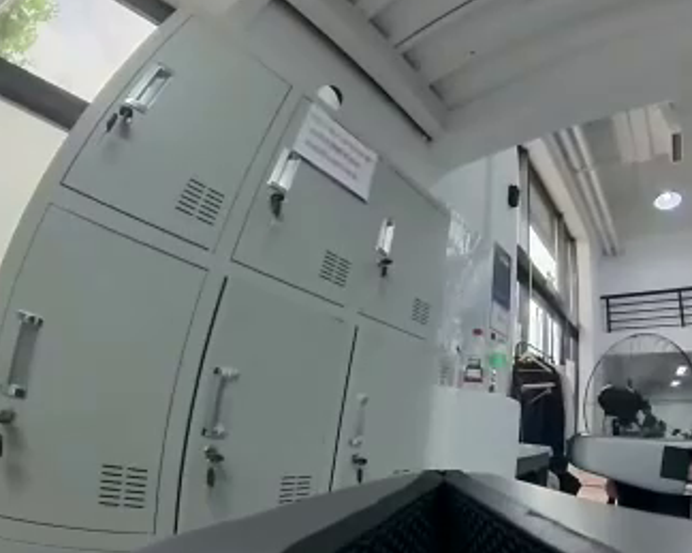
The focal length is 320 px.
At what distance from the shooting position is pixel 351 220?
0.755 metres

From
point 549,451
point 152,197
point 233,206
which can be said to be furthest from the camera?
point 549,451

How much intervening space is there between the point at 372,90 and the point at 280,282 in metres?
1.403

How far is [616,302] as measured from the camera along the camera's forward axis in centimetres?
500.0

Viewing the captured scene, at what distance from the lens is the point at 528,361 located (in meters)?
2.161

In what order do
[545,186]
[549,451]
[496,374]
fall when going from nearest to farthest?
[496,374]
[549,451]
[545,186]

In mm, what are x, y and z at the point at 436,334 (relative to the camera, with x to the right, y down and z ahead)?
(254, 165, 885)

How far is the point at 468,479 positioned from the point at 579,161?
552.0cm

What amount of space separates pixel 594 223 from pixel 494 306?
4.873 m

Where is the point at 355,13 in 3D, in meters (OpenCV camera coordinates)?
(-0.022, -1.288, 1.399)

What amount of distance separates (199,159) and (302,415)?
49.2cm

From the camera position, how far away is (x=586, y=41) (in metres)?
1.097

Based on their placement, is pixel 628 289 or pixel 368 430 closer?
pixel 368 430

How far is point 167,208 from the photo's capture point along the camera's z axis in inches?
20.23

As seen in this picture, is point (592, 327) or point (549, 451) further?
point (592, 327)

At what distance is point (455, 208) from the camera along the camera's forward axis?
1923mm

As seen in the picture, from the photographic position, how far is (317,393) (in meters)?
0.620

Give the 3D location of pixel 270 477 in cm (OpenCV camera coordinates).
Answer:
(-15.0, 34.8, 52.4)

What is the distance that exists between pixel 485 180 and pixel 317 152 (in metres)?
1.971

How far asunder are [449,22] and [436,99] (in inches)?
18.51

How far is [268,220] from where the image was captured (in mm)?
625

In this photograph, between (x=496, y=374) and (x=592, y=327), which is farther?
(x=592, y=327)

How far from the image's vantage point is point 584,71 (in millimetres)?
1150
